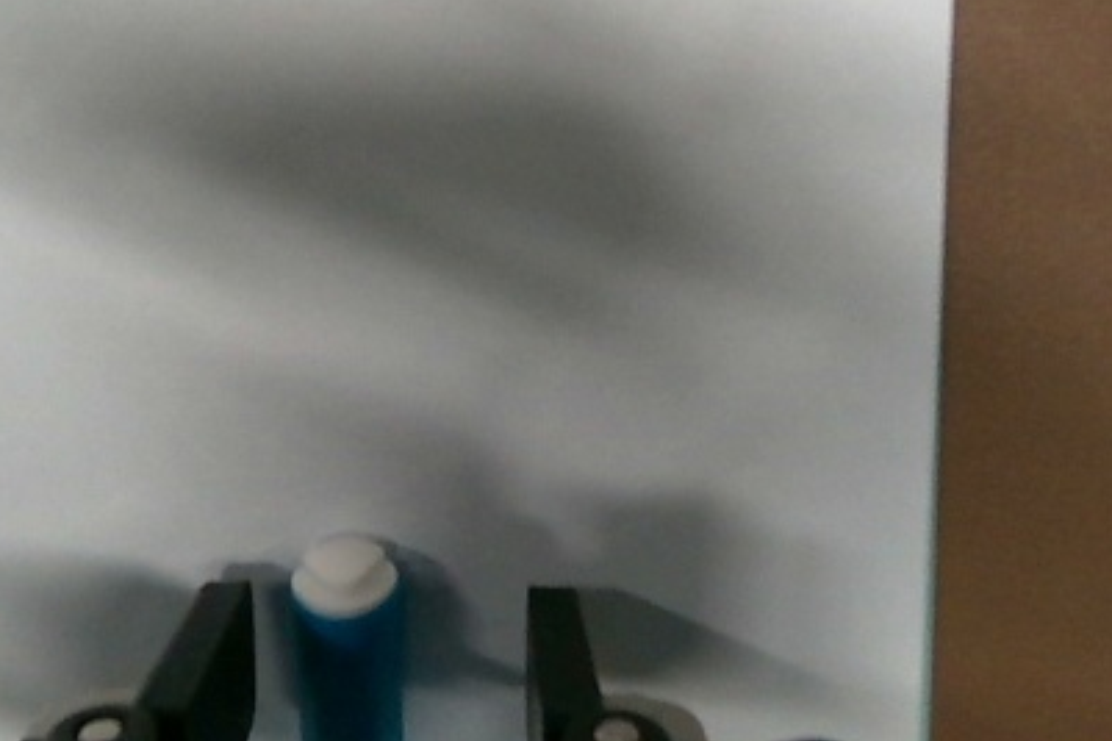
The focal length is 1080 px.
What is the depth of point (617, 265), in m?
0.15
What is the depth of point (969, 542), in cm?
15.9
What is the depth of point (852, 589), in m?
0.16
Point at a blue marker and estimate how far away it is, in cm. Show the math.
Location: (345, 581)
Endpoints: (302, 729), (399, 728)
Apparent size = sqrt((399 - 302)^2 + (729 - 728)^2) = 97 px
Real size ≈ 1.4 cm
Depth = focal length * real size / apparent size = 1080 * 1.4 / 97 = 15.6 cm
